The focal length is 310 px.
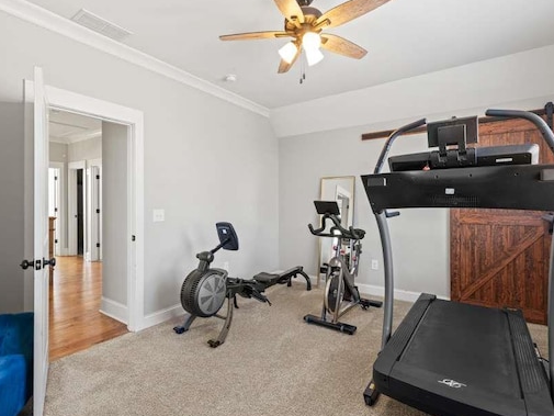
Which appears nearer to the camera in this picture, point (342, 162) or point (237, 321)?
point (237, 321)

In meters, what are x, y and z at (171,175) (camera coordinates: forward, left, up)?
(3.38, 1.15, 0.36)

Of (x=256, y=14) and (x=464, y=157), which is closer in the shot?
(x=464, y=157)

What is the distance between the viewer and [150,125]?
3167 mm

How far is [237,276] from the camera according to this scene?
4.27 meters

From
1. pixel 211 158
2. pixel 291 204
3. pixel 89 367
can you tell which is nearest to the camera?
pixel 89 367

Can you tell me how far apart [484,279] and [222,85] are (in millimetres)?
3764

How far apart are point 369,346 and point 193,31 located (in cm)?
306

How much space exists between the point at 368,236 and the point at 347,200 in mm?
579

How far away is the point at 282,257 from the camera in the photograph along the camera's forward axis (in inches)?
201

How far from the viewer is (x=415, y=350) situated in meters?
2.01

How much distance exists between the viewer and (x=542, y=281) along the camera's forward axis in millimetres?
3299

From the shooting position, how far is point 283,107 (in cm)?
467

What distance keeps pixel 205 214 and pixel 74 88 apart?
71.7 inches

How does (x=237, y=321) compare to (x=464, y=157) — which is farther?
(x=237, y=321)

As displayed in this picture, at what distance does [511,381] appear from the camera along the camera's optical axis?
5.54 feet

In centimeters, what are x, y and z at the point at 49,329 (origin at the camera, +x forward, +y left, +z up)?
(306, 226, -121)

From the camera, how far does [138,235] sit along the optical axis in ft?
10.0

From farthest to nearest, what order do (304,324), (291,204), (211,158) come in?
(291,204), (211,158), (304,324)

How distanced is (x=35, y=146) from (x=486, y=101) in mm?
4177

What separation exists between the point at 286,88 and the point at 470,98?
2.09 metres

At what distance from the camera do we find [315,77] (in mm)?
3594

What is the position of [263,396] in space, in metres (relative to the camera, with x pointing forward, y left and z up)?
(2.03, 0.09, -1.23)
